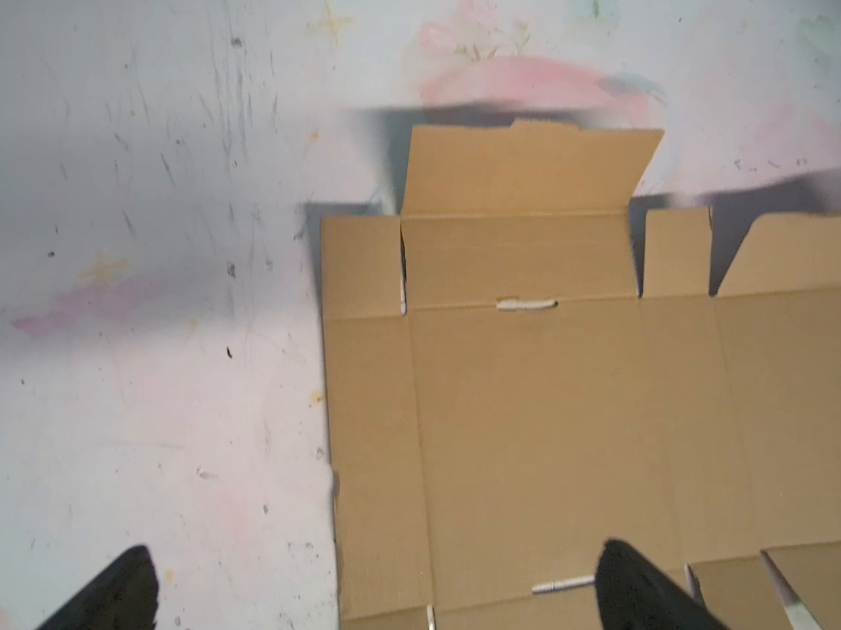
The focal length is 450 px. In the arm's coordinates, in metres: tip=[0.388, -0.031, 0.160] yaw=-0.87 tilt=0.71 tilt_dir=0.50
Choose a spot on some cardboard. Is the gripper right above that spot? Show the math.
Cardboard: at (553, 412)
Where the gripper would land: (319, 474)
Gap right in the picture ≈ 0.137 m
Gap up in the picture ≈ 0.029 m
Picture right, in the arm's axes = (cos(yaw), sin(yaw)) = (cos(-0.87), sin(-0.87)) = (0.645, -0.764)
Picture up, in the arm's axes = (-sin(yaw), cos(yaw)) = (0.764, 0.645)
Move = gap right * picture right + gap up * picture up = 0.137 * (0.645, -0.764) + 0.029 * (0.764, 0.645) = (0.111, -0.086) m
New position = tip + move = (0.388, -0.031) + (0.111, -0.086) = (0.499, -0.117) m
Length of the move = sqrt(0.111^2 + (-0.086)^2) = 0.140 m
Lined up (within 0.02 m)? 0.140 >= 0.02, so no
